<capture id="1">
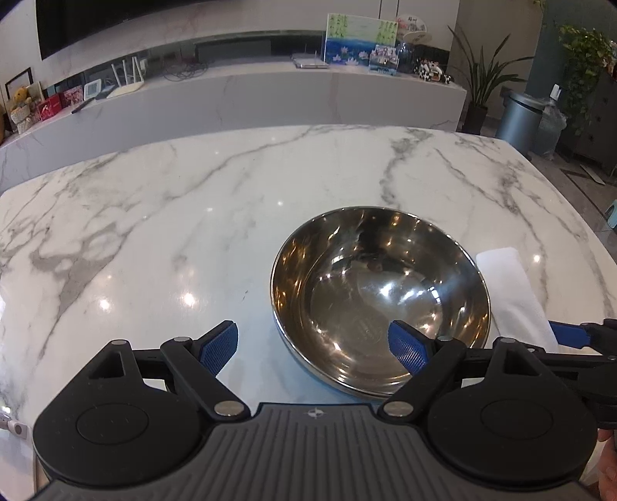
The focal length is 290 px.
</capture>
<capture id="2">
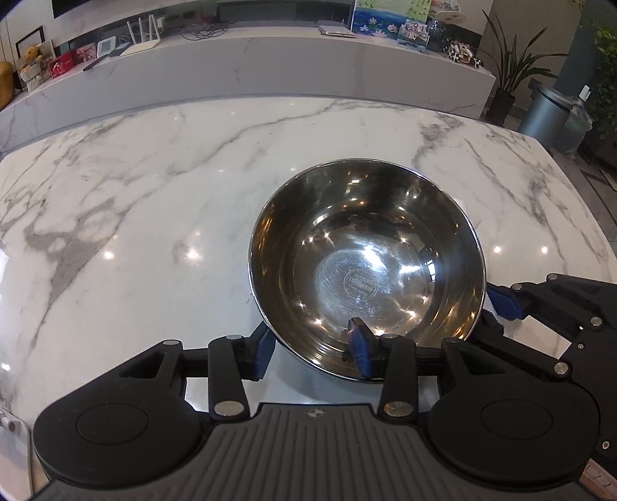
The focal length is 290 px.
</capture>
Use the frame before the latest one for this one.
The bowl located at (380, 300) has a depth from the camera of 181 mm.
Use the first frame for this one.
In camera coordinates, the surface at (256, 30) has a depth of 1108 mm.
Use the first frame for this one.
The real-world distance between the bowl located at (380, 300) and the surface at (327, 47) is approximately 1513 mm.
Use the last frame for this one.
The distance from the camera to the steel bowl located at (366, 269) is 171 mm.
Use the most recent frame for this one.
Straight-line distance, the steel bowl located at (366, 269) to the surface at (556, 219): 348 mm.
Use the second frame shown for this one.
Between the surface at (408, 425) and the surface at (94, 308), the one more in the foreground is the surface at (408, 425).
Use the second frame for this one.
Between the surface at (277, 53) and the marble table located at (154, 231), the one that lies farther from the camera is the surface at (277, 53).
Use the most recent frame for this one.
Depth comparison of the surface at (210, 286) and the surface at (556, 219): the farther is the surface at (556, 219).
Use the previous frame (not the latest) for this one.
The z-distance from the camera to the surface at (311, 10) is 1058 mm.
